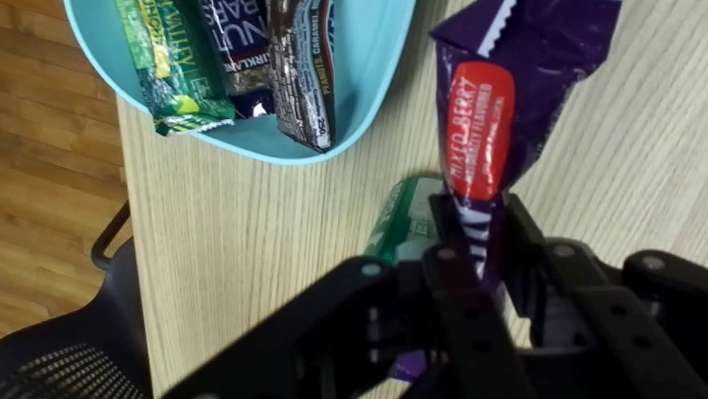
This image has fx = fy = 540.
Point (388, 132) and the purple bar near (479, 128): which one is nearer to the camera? The purple bar near (479, 128) is nearer the lens.
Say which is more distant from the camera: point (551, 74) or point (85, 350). Point (85, 350), I'd say.
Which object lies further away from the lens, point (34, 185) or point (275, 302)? Point (34, 185) is the farther one.
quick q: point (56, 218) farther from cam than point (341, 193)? yes
